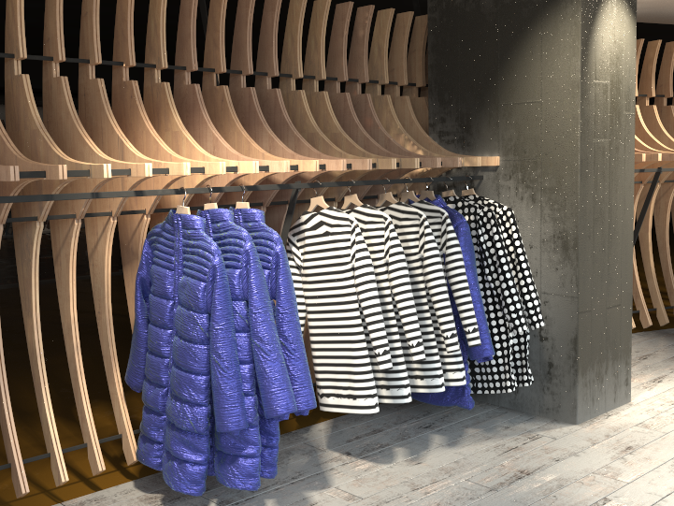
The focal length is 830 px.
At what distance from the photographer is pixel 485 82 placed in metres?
5.04

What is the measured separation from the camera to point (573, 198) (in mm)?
4665

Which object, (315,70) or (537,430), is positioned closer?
(537,430)

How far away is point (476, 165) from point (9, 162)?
8.54ft

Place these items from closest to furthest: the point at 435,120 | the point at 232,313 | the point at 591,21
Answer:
the point at 232,313 < the point at 591,21 < the point at 435,120

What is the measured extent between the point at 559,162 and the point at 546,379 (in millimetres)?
1284

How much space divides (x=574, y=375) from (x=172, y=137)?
2614 mm

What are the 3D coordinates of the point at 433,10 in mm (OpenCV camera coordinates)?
(618, -1553, 5285)

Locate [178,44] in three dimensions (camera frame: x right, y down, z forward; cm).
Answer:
(-85, -112, 445)

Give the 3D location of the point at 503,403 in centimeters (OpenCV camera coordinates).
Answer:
(104, 94, 517)

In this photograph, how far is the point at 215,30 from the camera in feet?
14.8

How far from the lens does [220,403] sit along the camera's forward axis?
3540 mm

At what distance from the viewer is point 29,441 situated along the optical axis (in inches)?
188

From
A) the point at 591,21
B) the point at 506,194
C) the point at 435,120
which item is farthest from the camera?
the point at 435,120

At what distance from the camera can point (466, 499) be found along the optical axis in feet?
12.4

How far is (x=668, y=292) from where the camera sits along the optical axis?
287 inches

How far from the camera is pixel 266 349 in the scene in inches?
139

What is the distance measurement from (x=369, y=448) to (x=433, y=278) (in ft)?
3.28

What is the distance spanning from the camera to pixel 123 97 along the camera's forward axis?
4.20m

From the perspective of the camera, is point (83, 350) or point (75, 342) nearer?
point (75, 342)

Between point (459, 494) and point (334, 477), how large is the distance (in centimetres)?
63

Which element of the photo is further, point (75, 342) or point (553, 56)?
point (553, 56)

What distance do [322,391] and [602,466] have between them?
4.76 ft
